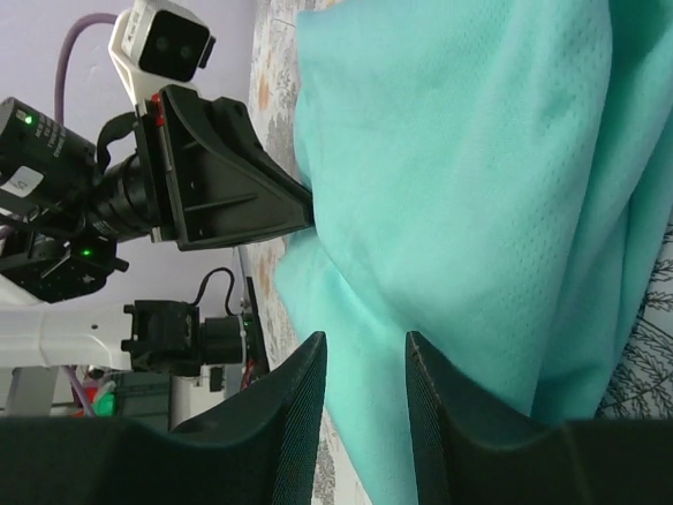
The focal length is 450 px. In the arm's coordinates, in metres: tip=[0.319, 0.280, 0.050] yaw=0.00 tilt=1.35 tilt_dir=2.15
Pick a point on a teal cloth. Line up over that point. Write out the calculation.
Teal cloth: pixel (492, 149)
Spot straight below the gripper: (387, 339)
Error right in the picture ≈ 0.057 m
Error up in the picture ≈ 0.046 m
Picture right, in the arm's axes = (cos(yaw), sin(yaw)) = (cos(0.00), sin(0.00)) = (1.000, 0.000)
Picture up, in the arm's axes = (-sin(yaw), cos(yaw)) = (0.000, 1.000)
Move = error right · picture right + error up · picture up = 0.057 · (1.000, 0.000) + 0.046 · (0.000, 1.000) = (0.057, 0.046) m
Target = tip + move = (0.319, 0.280) + (0.057, 0.046) = (0.376, 0.326) m
Distance to move = √(0.057² + 0.046²) = 0.073 m
Lined up before the move (within 0.02 m)? 0.073 ≥ 0.02, so no
